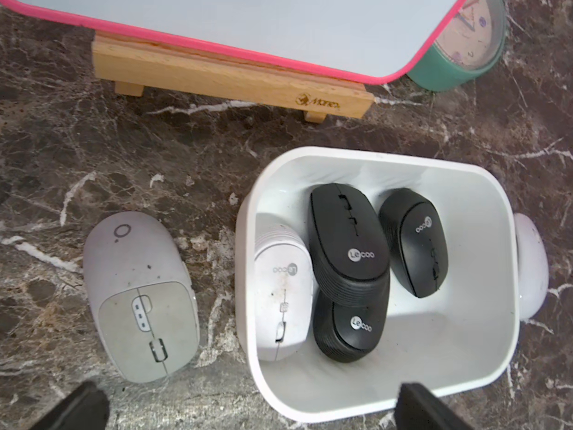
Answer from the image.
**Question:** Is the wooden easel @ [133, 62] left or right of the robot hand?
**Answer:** Left

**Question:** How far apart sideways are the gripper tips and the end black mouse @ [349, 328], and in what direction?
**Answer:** 3.0 inches to the right

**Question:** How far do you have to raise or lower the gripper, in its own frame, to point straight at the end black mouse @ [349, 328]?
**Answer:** 3.6 inches down

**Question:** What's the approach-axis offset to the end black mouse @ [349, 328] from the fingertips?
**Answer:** 4.7 inches

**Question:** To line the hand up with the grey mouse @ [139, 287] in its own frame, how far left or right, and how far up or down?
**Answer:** 2.7 inches to the left; 1.2 inches down

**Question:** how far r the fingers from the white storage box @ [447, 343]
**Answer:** 10.9 inches

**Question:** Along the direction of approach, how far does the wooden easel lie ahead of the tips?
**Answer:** 5.2 inches

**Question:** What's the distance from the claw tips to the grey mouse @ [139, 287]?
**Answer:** 4.6 inches

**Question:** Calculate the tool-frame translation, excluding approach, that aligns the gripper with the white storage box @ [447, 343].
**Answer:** 7.3 inches to the right; 5.5 inches down

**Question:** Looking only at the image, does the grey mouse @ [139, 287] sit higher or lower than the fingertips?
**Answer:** Higher

